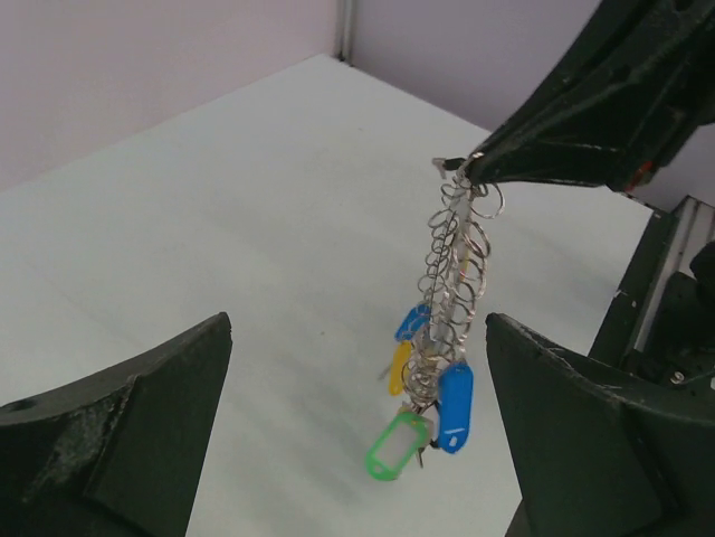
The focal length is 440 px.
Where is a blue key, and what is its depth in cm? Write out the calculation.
Location: (458, 377)
Endpoints: (440, 407), (471, 408)
Size in the image = √((471 - 440)² + (408 - 407)²) = 31 px
True size ≈ 2.0 cm
Depth = focal length × true size / size in the image = 440 × 2.0 / 31 = 28.4 cm
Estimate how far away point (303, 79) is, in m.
0.839
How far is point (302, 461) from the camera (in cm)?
39.1
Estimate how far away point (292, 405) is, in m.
0.424
